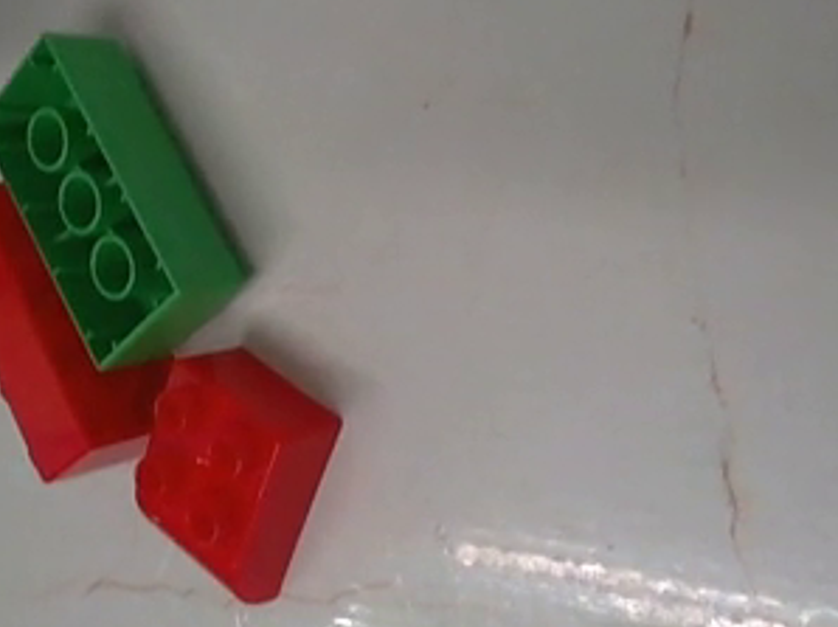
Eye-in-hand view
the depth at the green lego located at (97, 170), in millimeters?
226

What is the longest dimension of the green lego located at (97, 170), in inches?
3

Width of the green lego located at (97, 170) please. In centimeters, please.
4

